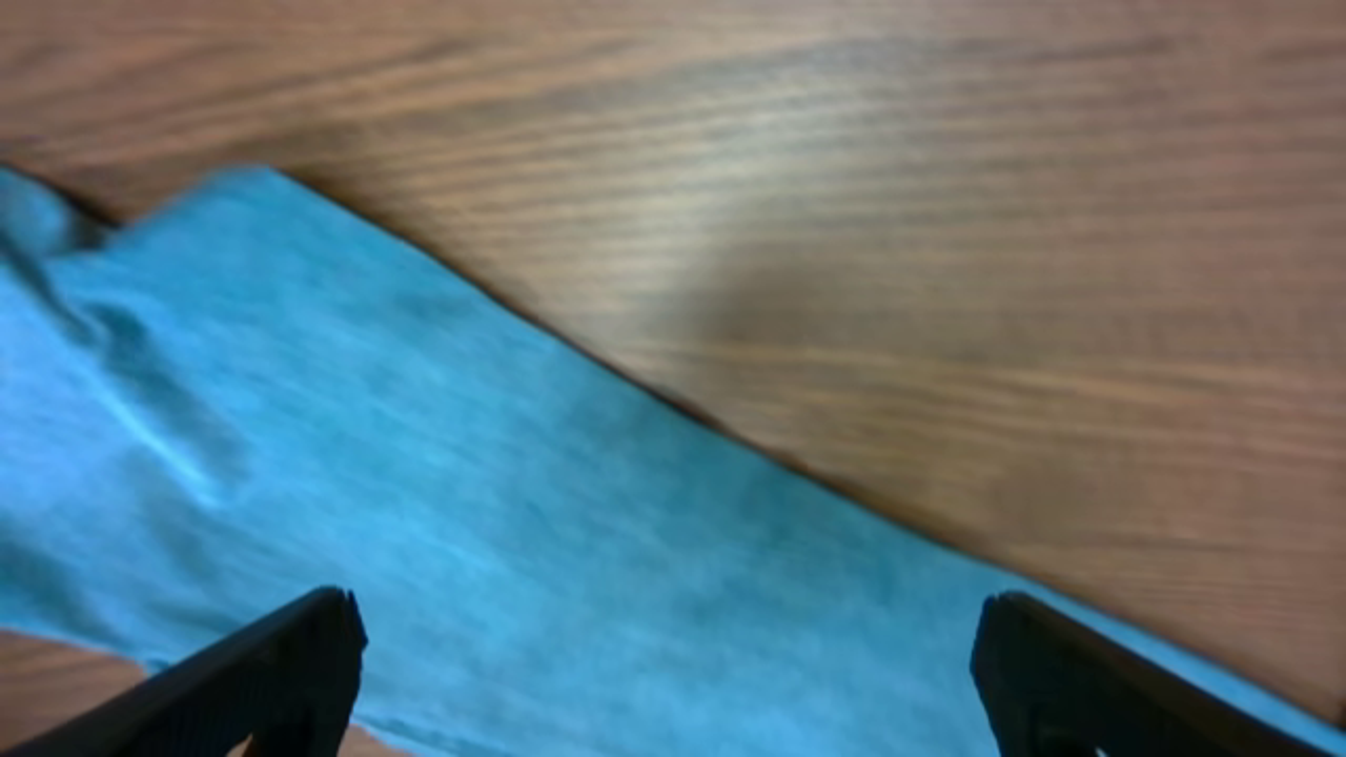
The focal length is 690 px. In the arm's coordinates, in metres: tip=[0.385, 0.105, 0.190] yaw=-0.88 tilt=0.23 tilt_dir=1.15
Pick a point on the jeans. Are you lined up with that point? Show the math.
Jeans: at (421, 505)
Where the gripper would land: (718, 354)
Error right in the picture ~ -0.134 m
Error up in the picture ~ -0.073 m
Picture right, in the arm's axes = (cos(yaw), sin(yaw)) = (cos(-0.88), sin(-0.88)) = (0.637, -0.771)
Picture up, in the arm's axes = (-sin(yaw), cos(yaw)) = (0.771, 0.637)
Move = error right * picture right + error up * picture up = -0.134 * (0.637, -0.771) + (-0.073) * (0.771, 0.637) = (-0.142, 0.057) m
New position = tip + move = (0.385, 0.105) + (-0.142, 0.057) = (0.243, 0.162) m
Distance to move = sqrt((-0.142)**2 + 0.057**2) = 0.153 m
Lined up (within 0.02 m)? 0.153 >= 0.02, so no
